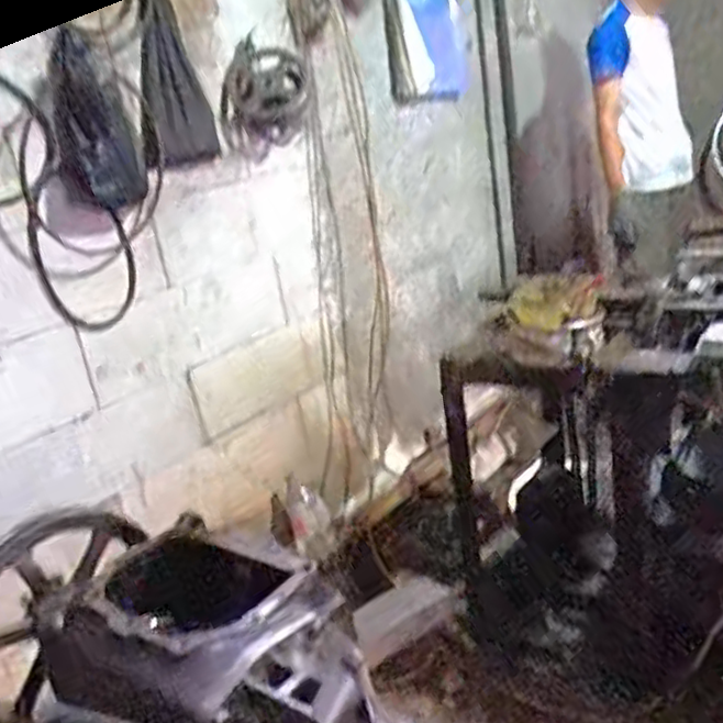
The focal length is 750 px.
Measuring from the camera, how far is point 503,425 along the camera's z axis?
2.621 metres

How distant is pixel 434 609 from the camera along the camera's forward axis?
2.941ft

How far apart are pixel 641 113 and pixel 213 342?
1507 mm

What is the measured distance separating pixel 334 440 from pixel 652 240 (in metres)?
1.109

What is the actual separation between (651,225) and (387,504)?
3.710 ft

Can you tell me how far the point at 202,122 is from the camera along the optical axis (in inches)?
67.29

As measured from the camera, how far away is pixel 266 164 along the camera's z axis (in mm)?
1838

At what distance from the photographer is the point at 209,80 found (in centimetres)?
151.2

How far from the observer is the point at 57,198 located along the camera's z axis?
141.1 cm

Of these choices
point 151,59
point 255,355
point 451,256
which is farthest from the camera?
point 451,256

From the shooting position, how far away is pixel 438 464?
8.310 feet

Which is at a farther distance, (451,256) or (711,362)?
(451,256)

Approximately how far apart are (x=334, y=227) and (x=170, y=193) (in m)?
0.568

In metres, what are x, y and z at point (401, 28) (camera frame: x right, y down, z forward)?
(0.114, -0.946, 2.136)

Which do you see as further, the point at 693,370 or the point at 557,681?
the point at 557,681

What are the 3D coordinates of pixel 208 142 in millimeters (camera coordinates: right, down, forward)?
(-346, -495, 1701)

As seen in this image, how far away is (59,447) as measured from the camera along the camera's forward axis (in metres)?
1.644

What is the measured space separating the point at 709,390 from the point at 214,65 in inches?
44.17

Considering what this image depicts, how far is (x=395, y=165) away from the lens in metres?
2.212

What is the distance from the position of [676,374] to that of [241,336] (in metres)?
1.056

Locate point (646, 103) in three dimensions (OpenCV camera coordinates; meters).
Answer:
(0.888, -0.802, 2.345)

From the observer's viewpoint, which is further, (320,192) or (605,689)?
(320,192)

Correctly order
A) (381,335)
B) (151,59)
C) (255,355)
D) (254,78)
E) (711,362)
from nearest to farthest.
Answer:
(711,362) < (151,59) < (254,78) < (255,355) < (381,335)
